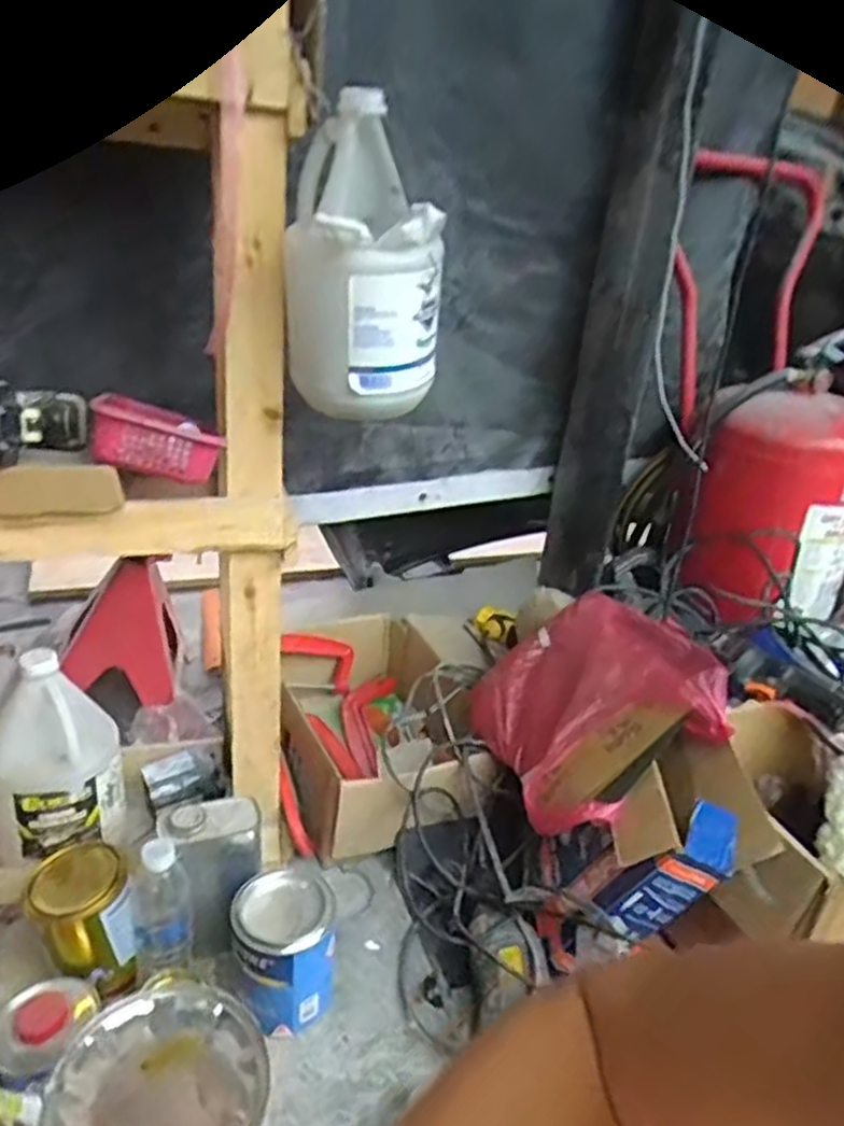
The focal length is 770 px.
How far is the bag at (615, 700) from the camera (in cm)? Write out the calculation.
Endpoints: (522, 802), (720, 661)
True size ≈ 30.8 cm
Size in the image = √((720 − 522)² + (802 − 661)²) = 243 px
Depth = focal length × true size ÷ size in the image = 770 × 30.8 ÷ 243 = 97.6 cm
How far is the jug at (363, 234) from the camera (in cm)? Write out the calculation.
Endpoints: (371, 87), (356, 421)
True size ≈ 31.2 cm
Size in the image = √((371 − 356)² + (421 − 87)²) = 334 px
Depth = focal length × true size ÷ size in the image = 770 × 31.2 ÷ 334 = 71.9 cm
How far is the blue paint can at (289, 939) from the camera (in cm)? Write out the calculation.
Endpoints: (283, 867), (283, 1035)
True size ≈ 18.2 cm
Size in the image = 1035 − 867 = 168 px
Depth = focal length × true size ÷ size in the image = 770 × 18.2 ÷ 168 = 83.4 cm
